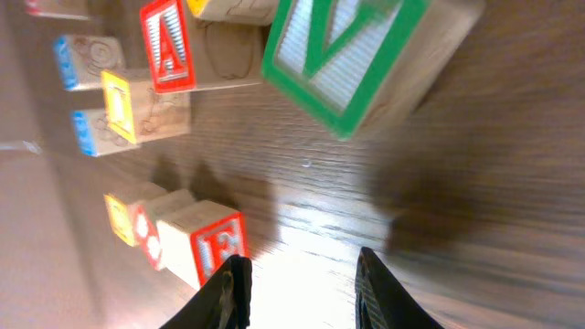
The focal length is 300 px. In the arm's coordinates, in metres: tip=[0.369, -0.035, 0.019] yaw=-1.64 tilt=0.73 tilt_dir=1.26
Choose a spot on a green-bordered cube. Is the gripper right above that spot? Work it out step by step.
Green-bordered cube: at (358, 55)
Spot straight below the gripper: (332, 239)
Gap right in the image ~ 0.025 m
Gap up in the image ~ 0.063 m
Image right, in the arm's axes = (cos(yaw), sin(yaw)) = (cos(-1.64), sin(-1.64)) = (-0.069, -0.998)
Image up, in the arm's axes = (-sin(yaw), cos(yaw)) = (0.998, -0.069)
Move = gap right * image right + gap up * image up = 0.025 * (-0.069, -0.998) + 0.063 * (0.998, -0.069) = (0.061, -0.029) m
Target = tip + move = (0.369, -0.035) + (0.061, -0.029) = (0.430, -0.064) m
Distance to move = sqrt(0.061**2 + (-0.029)**2) = 0.068 m
Lined up (within 0.02 m)? 0.068 >= 0.02, so no
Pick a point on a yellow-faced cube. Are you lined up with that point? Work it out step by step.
Yellow-faced cube: at (149, 115)
Spot straight below the gripper: (332, 239)
Gap right in the image ~ -0.093 m
Gap up in the image ~ 0.040 m
Image right, in the arm's axes = (cos(yaw), sin(yaw)) = (cos(-1.64), sin(-1.64)) = (-0.069, -0.998)
Image up, in the arm's axes = (-sin(yaw), cos(yaw)) = (0.998, -0.069)
Move = gap right * image right + gap up * image up = -0.093 * (-0.069, -0.998) + 0.040 * (0.998, -0.069) = (0.046, 0.090) m
Target = tip + move = (0.369, -0.035) + (0.046, 0.090) = (0.415, 0.055) m
Distance to move = sqrt(0.046**2 + 0.090**2) = 0.101 m
Lined up (within 0.02 m)? 0.101 >= 0.02, so no
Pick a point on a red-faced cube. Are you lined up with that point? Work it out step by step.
Red-faced cube: at (202, 232)
Spot straight below the gripper: (332, 239)
Gap right in the image ~ -0.055 m
Gap up in the image ~ -0.009 m (measured in the arm's xy plane; from this camera angle, the point appears above the landing spot)
Image right, in the arm's axes = (cos(yaw), sin(yaw)) = (cos(-1.64), sin(-1.64)) = (-0.069, -0.998)
Image up, in the arm's axes = (-sin(yaw), cos(yaw)) = (0.998, -0.069)
Move = gap right * image right + gap up * image up = -0.055 * (-0.069, -0.998) + (-0.009) * (0.998, -0.069) = (-0.005, 0.056) m
Target = tip + move = (0.369, -0.035) + (-0.005, 0.056) = (0.364, 0.021) m
Distance to move = sqrt((-0.005)**2 + 0.056**2) = 0.056 m
Lined up (within 0.02 m)? 0.056 >= 0.02, so no
